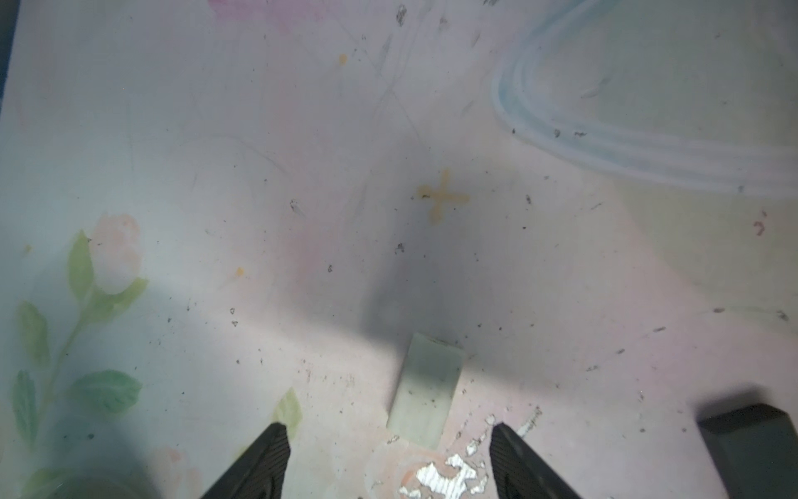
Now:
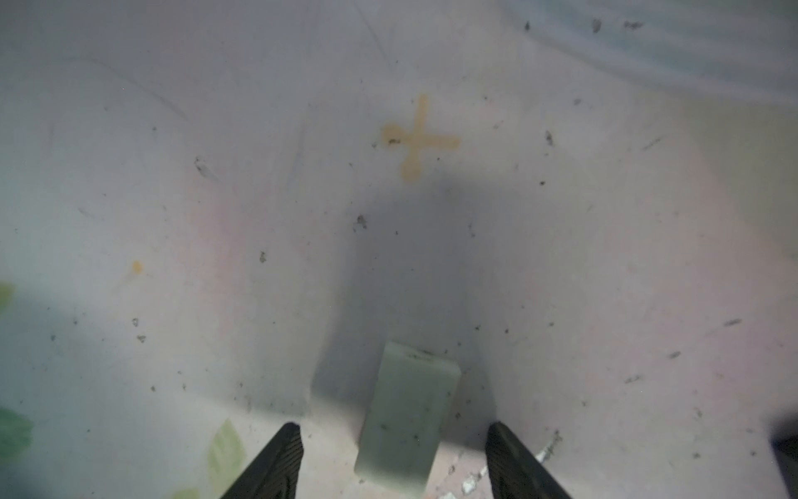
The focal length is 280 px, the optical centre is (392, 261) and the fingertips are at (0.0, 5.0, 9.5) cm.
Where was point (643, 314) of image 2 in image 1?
[596, 320]
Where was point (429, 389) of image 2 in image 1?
[444, 365]
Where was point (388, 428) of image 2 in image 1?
[413, 393]
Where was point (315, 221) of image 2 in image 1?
[368, 246]
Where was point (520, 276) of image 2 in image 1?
[510, 290]
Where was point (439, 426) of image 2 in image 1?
[450, 393]
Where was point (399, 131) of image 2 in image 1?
[429, 190]
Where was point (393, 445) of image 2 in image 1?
[417, 406]
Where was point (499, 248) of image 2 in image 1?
[495, 270]
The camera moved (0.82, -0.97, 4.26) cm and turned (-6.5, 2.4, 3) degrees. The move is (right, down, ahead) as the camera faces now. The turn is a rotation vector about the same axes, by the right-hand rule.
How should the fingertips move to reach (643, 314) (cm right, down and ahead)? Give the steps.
Same point in image 1: (596, 320)
Lens distortion: small
Without the rotation = (596, 320) rotated by (6.5, -2.4, -3) degrees = (578, 276)
Shift in x = 578 - 643 = -65 px
Pixels from centre = 578 - 392 = 186 px
Depth = (focal length · move right - pixels from centre · move ahead) / shift = (280 · 0.82 - 186 · 4.26) / (-65) = (229.6 - 792.36) / (-65) = -562.76 / (-65) = 8.7 cm
Right of the camera = (x - centre x) · depth / focal length = (643 - 392) · 8.7 / 280 = 7.8 cm
Down from the camera = (y - centre y) · depth / focal length = (314 - 261) · 8.7 / 280 = 1.6 cm
Offset = (right, down, depth) - fingertips = (7.8, 1.6, 8.7) - (0.0, 5.0, 9.5) = (7.8, -3.4, -0.8) cm
Between the fingers? no
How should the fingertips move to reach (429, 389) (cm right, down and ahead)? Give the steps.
Same point in image 1: (444, 365)
Lens distortion: small
Without the rotation = (444, 365) rotated by (6.5, -2.4, -3) degrees = (435, 327)
Shift in y = 327 - 389 = -62 px
Pixels from centre = 327 - 261 = 66 px
Depth = (focal length · move down - pixels from centre · move ahead) / shift = (280 · (-0.97) - 66 · 4.26) / (-62) = (-271.6 - 281.16) / (-62) = -552.76 / (-62) = 8.9 cm
Right of the camera ≈ 1.2 cm
Down from the camera ≈ 3.8 cm
Offset = (right, down, depth) - fingertips = (1.2, 3.8, 8.9) - (0.0, 5.0, 9.5) = (1.2, -1.2, -0.6) cm
Between the fingers? maybe
